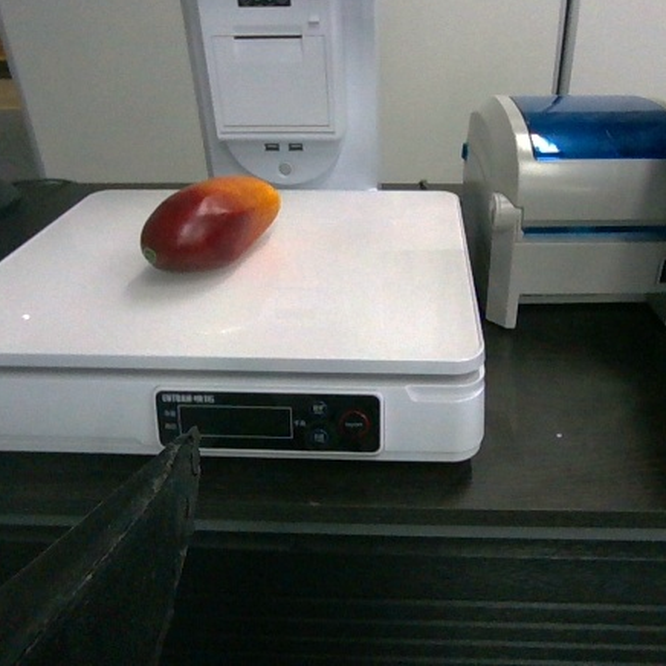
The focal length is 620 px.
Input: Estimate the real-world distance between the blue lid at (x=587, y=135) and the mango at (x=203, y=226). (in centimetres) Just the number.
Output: 30.1
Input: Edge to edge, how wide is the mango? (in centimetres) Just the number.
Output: 6.2
